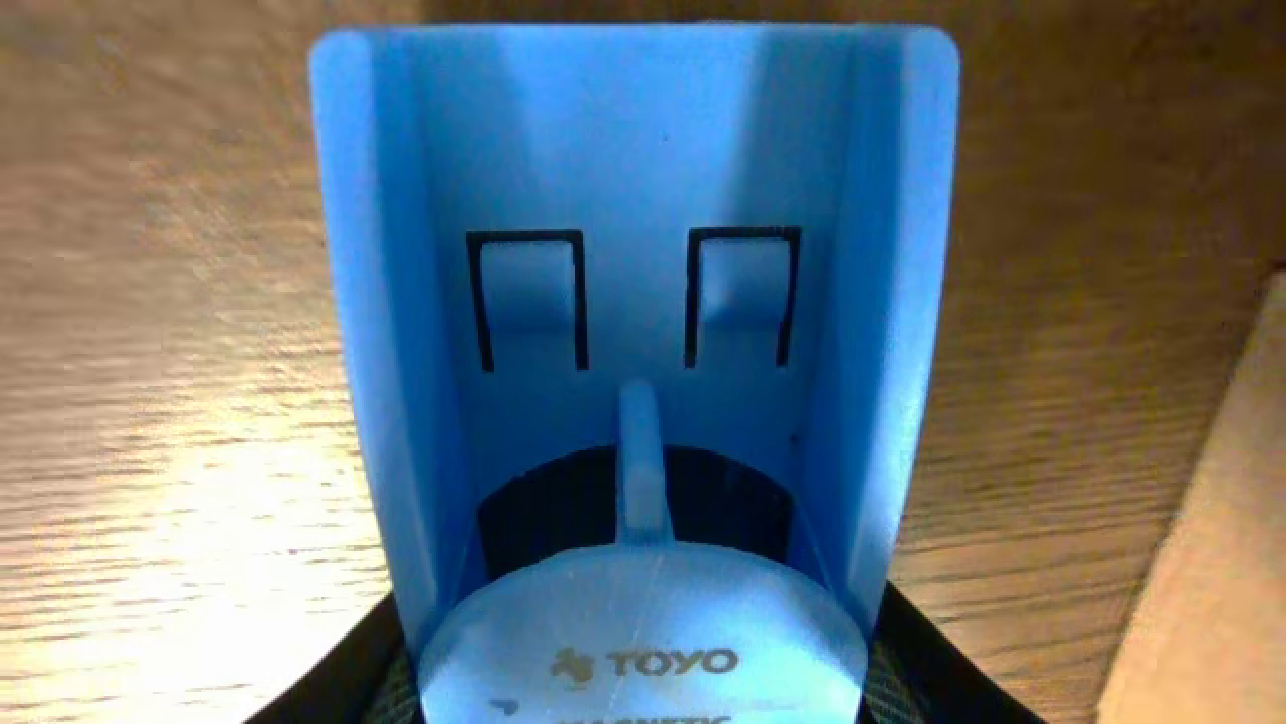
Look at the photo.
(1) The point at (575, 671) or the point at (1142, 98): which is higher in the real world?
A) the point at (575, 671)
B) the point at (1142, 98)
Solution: A
